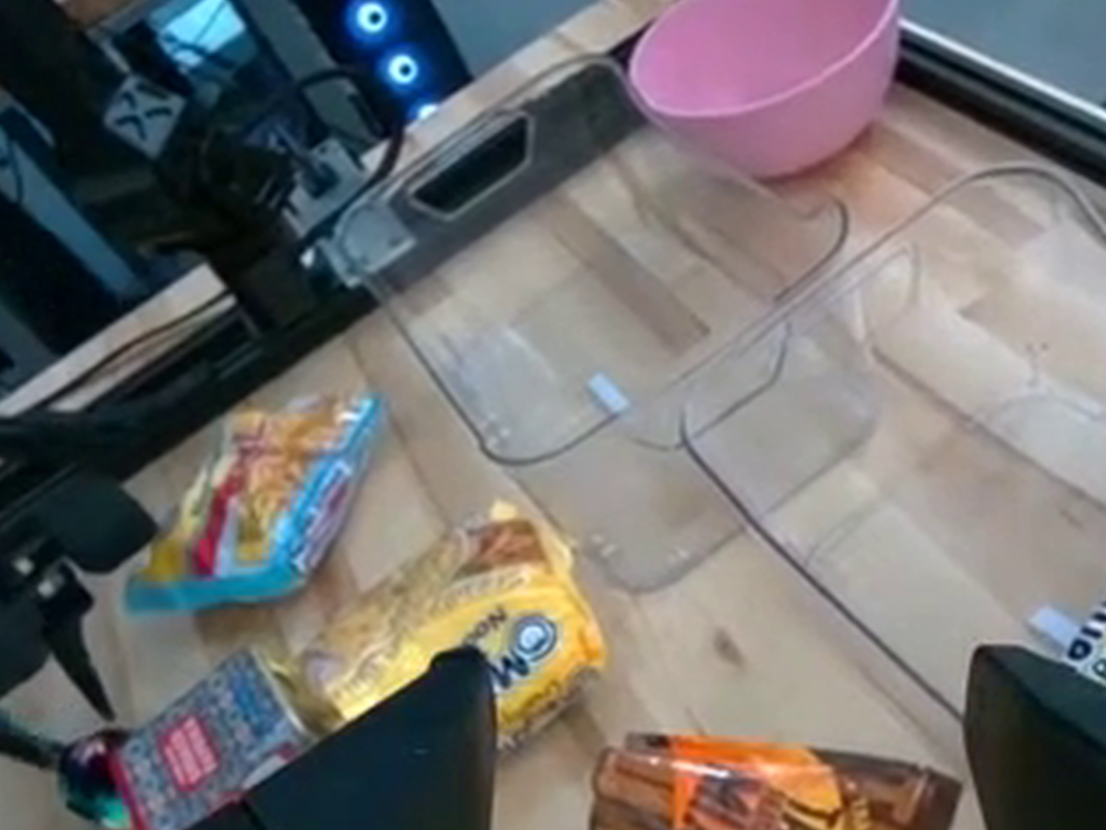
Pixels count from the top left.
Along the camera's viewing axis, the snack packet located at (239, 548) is 0.560 m out.
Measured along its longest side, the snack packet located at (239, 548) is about 0.127 m.
